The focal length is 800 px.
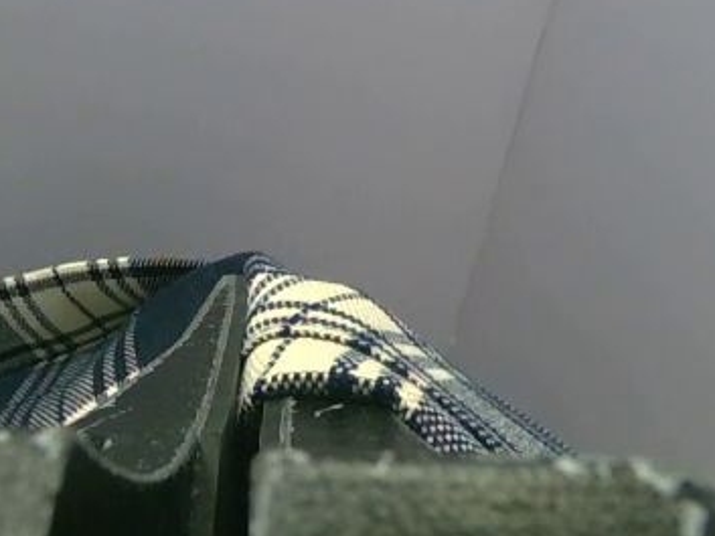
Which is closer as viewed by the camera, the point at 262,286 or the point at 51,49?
the point at 262,286

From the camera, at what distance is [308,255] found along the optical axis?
0.431 m

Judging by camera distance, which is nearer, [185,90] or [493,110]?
[185,90]

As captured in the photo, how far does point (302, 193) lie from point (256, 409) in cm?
31.8

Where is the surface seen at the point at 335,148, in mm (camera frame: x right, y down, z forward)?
(-12, -61, 400)

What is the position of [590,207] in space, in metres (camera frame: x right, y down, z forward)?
(0.143, -0.038, 0.498)

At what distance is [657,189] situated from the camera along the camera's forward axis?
0.464 metres

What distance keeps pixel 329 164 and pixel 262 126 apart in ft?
0.180

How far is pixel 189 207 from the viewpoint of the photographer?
354 millimetres

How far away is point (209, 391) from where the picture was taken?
91 millimetres

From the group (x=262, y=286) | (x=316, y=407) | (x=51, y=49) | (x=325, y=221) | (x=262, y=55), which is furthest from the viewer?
(x=325, y=221)

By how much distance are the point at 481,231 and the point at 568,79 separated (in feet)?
0.391

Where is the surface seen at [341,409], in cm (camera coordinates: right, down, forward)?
(-0.2, 1.5, 8.7)

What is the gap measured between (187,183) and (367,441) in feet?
0.937

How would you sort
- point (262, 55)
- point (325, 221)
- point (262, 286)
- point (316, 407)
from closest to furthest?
point (316, 407)
point (262, 286)
point (262, 55)
point (325, 221)

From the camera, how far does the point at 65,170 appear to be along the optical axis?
301 millimetres

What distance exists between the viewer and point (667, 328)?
19.09 inches

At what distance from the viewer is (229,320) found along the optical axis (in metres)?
0.119

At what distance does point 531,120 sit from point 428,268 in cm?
11.6

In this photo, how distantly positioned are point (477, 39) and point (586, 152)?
0.360ft

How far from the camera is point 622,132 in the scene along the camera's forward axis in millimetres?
471

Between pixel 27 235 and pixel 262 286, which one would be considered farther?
pixel 27 235

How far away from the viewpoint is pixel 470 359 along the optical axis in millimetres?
594
